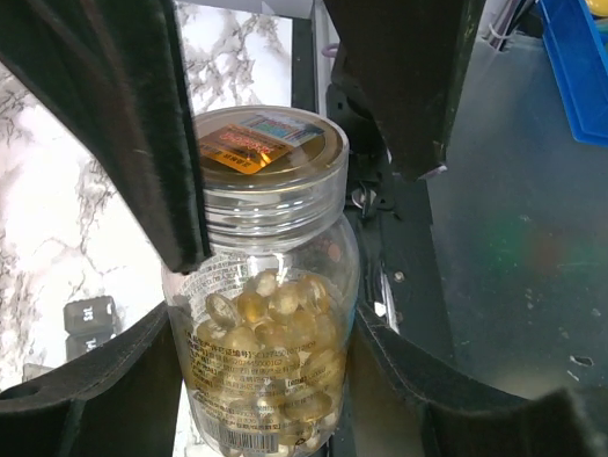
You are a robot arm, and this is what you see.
Operator: The surface at 398,348 — depth? Measure in centimeters. A rough figure will do. Just the number.
Robot: 10
Operator: From where the camera sits, does the surface at 426,407 lie nearer than the surface at 576,166? True or false?
Robot: true
Operator: what depth is the surface at 236,216 at
Measure in centimeters. A rough figure will do. Just the number.
Robot: 9
Operator: Can you tell how far the surface at 295,210 is from the camera? Measure in centimeters. A rough figure will do. Just the number.
Robot: 9
Operator: Which object lies further away from the lens, the surface at 460,118 or the surface at 543,67?
Robot: surface at 543,67
Operator: How long would a straight line from the surface at 543,67 to the surface at 236,216 be? Measure in centimeters. A rough figure will do. Just the number.
Robot: 80
